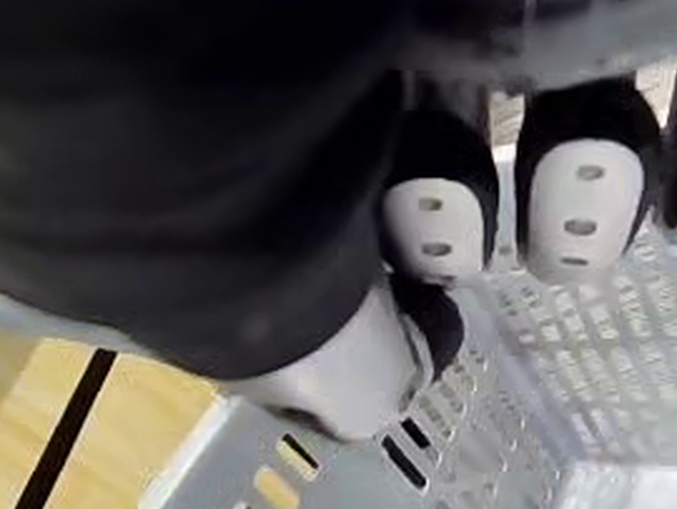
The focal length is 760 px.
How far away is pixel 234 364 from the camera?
83 millimetres

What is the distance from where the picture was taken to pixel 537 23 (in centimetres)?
6.3

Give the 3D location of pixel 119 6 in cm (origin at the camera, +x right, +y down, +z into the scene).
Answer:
(-1.3, -1.5, 5.0)

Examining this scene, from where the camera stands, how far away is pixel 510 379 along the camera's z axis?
1.149 feet

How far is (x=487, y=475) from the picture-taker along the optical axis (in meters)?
0.334

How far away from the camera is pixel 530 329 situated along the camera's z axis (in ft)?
1.122

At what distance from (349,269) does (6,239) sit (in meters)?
0.031

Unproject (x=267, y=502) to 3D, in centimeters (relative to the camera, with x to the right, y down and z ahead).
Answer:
(-2.2, 8.0, 24.2)

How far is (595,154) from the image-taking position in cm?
8.4

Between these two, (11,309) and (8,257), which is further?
(11,309)

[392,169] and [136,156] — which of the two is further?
[392,169]

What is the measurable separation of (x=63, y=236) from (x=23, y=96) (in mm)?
14

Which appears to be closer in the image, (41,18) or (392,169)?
(41,18)

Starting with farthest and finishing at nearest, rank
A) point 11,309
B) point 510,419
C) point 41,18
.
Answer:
point 510,419, point 11,309, point 41,18

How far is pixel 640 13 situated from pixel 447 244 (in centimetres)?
4.1

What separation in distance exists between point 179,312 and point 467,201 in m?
0.035

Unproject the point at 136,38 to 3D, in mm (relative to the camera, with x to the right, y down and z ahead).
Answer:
(-13, -14, 52)

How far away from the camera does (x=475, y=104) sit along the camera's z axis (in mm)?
92

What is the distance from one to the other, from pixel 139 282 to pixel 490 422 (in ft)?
0.964

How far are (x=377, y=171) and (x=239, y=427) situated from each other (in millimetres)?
177

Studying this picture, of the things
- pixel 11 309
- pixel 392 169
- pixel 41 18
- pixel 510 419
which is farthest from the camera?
pixel 510 419

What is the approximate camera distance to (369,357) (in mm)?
93

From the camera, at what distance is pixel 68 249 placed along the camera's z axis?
0.217 feet
